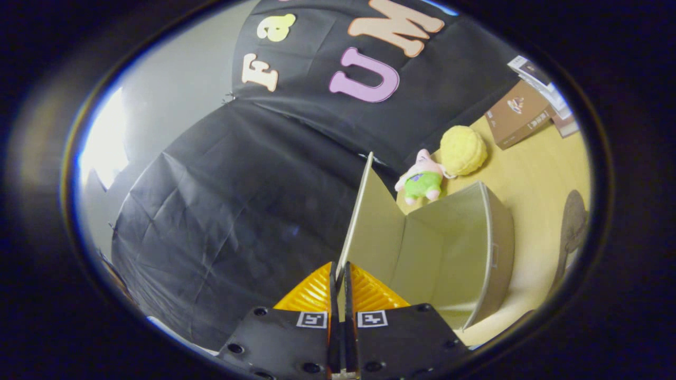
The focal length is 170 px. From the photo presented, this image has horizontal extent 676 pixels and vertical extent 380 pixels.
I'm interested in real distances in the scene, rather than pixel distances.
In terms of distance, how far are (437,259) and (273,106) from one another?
1243mm

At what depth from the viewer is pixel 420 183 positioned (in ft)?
1.727

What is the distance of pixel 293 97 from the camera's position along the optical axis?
32.85 inches

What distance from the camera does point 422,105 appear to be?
2.096ft

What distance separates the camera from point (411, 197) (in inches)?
22.61

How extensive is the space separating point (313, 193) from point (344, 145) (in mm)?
405

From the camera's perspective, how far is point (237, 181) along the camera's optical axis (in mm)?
682

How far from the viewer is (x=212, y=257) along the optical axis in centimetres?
51.0

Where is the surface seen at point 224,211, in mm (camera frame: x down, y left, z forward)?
(73, 497, 606)

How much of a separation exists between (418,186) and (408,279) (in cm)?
36.0

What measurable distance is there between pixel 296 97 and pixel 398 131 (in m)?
0.628

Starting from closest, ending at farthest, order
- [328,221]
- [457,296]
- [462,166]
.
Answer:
[457,296] → [462,166] → [328,221]

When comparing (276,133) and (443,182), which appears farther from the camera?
(276,133)

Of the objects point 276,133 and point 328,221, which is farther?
point 276,133

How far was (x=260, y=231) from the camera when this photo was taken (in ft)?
2.053

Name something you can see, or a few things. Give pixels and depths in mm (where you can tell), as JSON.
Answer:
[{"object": "wooden table", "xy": [533, 173]}, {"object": "pale beige storage box", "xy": [465, 248]}, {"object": "yellow fluffy ball", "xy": [463, 150], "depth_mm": 372}, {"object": "brown cardboard box", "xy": [520, 113]}]

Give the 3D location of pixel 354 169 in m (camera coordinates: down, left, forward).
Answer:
(-0.167, -0.066, 0.916)

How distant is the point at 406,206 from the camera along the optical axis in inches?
27.90
